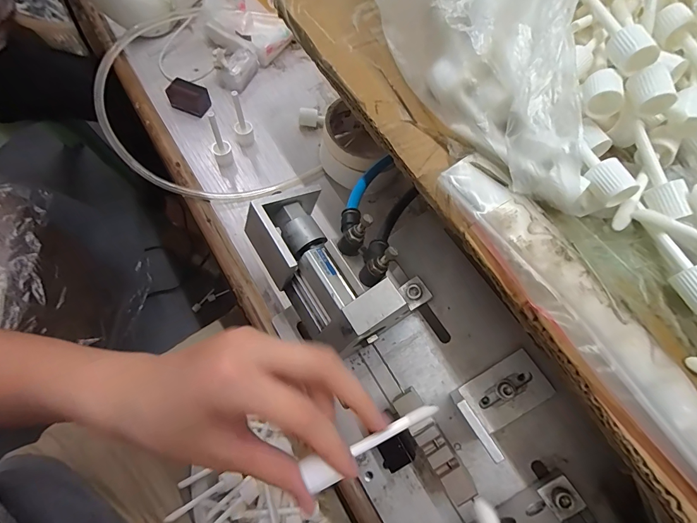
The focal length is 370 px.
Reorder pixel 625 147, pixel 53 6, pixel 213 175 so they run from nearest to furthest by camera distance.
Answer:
pixel 625 147 < pixel 213 175 < pixel 53 6

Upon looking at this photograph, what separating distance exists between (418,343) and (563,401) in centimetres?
10.2

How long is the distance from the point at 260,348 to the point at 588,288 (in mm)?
163

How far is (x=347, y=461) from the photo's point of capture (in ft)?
0.61

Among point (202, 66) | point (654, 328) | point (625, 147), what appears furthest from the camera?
point (202, 66)

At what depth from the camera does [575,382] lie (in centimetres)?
17.6

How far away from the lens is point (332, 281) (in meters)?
0.24

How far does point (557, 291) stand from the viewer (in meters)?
0.17

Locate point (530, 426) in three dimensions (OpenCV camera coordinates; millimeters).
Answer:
(124, 113, 252)

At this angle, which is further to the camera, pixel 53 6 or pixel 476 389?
pixel 53 6

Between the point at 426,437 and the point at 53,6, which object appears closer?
the point at 426,437

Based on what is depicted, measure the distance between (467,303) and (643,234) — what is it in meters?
0.11

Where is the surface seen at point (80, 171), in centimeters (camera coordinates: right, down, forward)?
(-94.3, -31.7, 126.7)

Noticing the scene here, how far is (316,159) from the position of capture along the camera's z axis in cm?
39.3

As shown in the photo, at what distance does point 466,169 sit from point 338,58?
0.13m

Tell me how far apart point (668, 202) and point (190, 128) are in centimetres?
41.6

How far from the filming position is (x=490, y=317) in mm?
271

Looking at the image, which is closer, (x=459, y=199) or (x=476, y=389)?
(x=459, y=199)

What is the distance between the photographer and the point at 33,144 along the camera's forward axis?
114.6 centimetres

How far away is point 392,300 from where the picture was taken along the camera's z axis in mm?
223

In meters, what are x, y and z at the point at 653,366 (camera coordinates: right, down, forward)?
(0.135, 0.047, 0.165)

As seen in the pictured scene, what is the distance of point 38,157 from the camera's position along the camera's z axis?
1199 mm

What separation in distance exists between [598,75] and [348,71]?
0.15 meters
